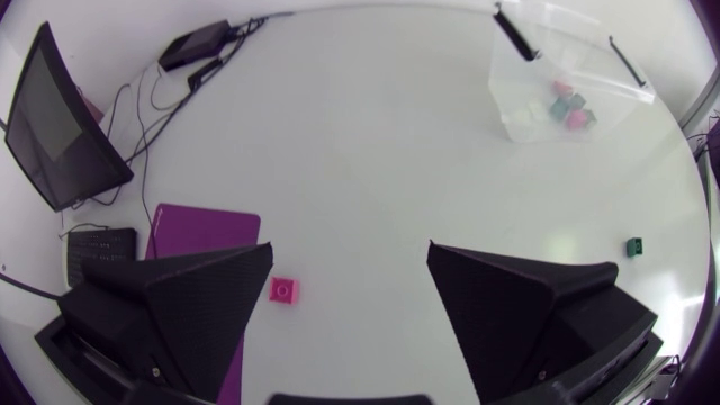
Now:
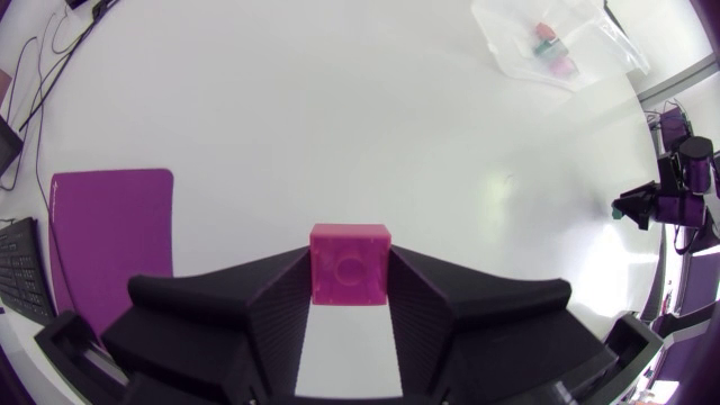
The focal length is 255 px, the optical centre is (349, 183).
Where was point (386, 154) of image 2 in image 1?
[403, 214]
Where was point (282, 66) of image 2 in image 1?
[337, 152]
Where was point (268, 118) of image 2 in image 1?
[325, 188]
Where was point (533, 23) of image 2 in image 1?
[550, 81]
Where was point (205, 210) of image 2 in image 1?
[279, 244]
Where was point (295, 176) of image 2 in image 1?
[340, 227]
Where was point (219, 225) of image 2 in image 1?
[287, 254]
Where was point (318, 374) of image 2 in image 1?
[336, 367]
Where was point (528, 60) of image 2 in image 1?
[541, 122]
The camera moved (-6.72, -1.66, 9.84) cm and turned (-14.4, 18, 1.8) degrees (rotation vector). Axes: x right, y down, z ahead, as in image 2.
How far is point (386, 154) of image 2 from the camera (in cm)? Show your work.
In image 1: (403, 214)
Lens distortion: small
Corrected for the turn = (403, 214) rotated by (14.4, -18, -1.8) degrees = (322, 149)
Parallax in x = 322 - 386 = -64 px
Pixels from centre = 322 - 349 = -27 px
Depth = (focal length * move right - pixels from centre * move ahead) / parallax = (255 * (-6.72) - (-27) * 9.84) / (-64) = (-1713.6 - (-265.68)) / (-64) = -1447.92 / (-64) = 22.6 cm
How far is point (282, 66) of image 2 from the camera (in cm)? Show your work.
In image 1: (337, 152)
Lens distortion: too large to triangulate
Depth ≈ 23.1 cm
